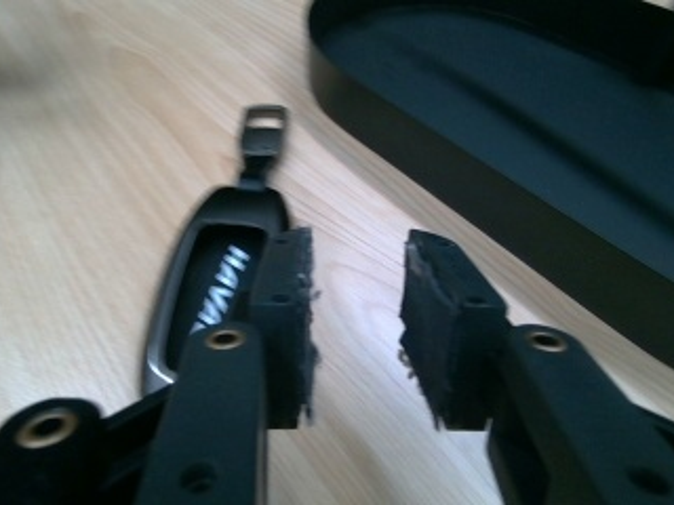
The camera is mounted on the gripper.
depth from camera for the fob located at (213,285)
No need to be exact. It's 14 cm away.
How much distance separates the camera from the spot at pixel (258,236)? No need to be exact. It's roughly 16 cm from the lens.
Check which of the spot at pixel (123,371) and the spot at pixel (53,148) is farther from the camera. the spot at pixel (53,148)
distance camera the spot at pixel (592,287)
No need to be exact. It's about 15 cm away.
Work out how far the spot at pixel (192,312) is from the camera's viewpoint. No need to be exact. Around 14 cm.
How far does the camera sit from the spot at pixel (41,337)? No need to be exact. The spot at pixel (41,337) sits about 15 cm away.
